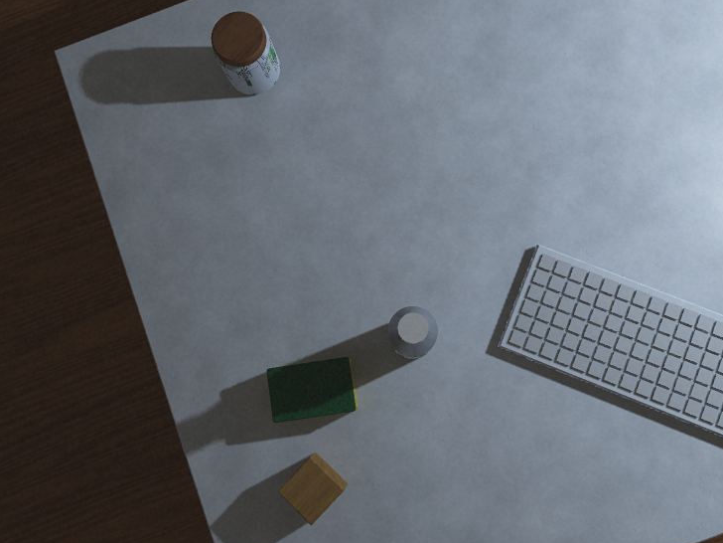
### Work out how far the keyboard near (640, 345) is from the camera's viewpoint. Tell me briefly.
Roughly 85.5 centimetres from the viewpoint.

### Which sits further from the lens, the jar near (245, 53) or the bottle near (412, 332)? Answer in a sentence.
The farther one is the jar.

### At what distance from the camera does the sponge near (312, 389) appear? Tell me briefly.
Estimated at 85.1 centimetres.

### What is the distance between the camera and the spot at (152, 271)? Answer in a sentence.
The depth is 92.0 centimetres.

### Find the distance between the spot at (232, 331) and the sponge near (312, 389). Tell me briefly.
Somewhere around 12.8 centimetres.

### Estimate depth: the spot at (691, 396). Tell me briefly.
84.4 centimetres or so.

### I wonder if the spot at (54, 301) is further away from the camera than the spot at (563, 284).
Yes.

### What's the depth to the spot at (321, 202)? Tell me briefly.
Maybe 92.0 centimetres.

